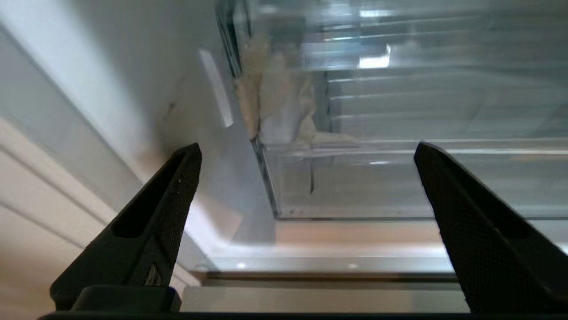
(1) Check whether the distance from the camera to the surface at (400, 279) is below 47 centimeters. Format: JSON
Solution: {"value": true}
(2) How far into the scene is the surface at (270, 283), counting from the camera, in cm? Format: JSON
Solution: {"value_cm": 23}
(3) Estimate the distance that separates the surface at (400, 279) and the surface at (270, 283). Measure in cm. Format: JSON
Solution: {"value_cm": 10}
